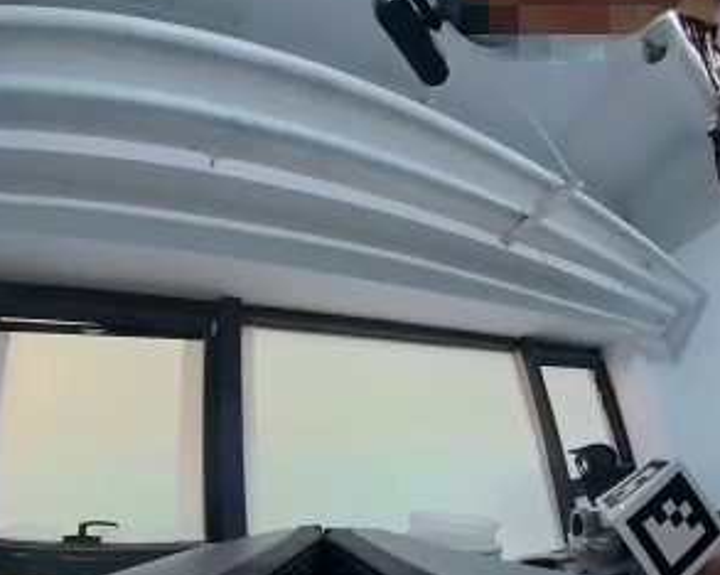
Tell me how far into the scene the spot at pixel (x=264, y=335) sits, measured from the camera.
1.44 meters from the camera.
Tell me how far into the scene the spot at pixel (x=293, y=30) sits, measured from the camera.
1.90 meters from the camera.
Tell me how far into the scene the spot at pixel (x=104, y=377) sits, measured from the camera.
1.05 meters from the camera.
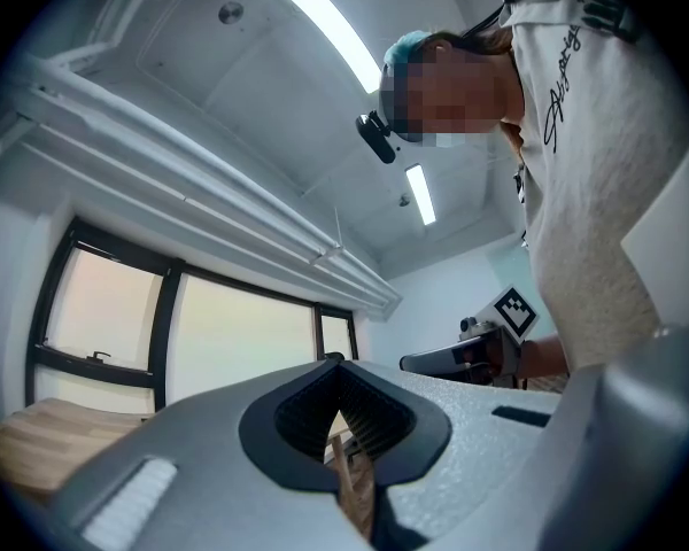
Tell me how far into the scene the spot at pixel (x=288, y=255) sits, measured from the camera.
1.65 meters from the camera.
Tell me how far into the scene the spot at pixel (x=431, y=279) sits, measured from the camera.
3.30 meters from the camera.
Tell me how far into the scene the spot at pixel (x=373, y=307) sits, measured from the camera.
3.32 meters from the camera.
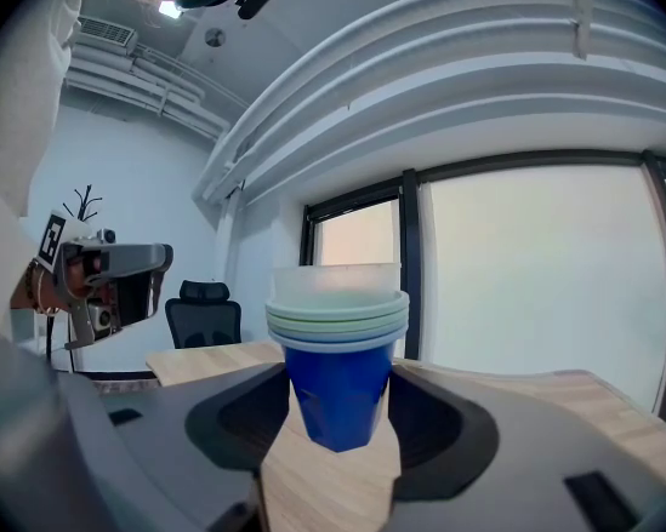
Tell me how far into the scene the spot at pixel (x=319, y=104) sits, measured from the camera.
0.81 meters from the camera.
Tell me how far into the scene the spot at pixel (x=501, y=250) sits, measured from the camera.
0.73 meters from the camera.
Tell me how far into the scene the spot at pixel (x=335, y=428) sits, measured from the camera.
0.07 meters from the camera.
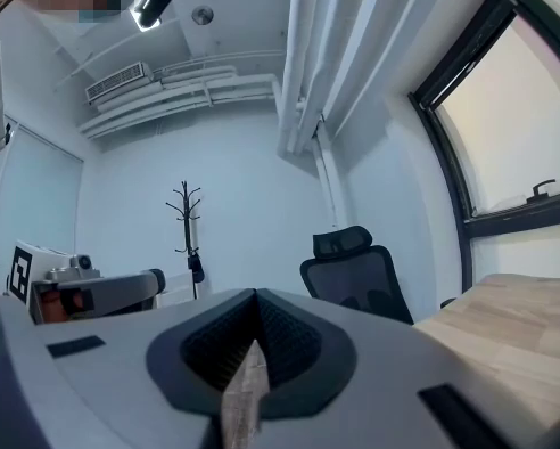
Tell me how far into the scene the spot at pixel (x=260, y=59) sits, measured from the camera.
1.53 meters from the camera.
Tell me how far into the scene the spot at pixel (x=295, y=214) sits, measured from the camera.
1.80 meters from the camera.
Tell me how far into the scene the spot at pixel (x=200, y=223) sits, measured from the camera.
1.66 meters from the camera.
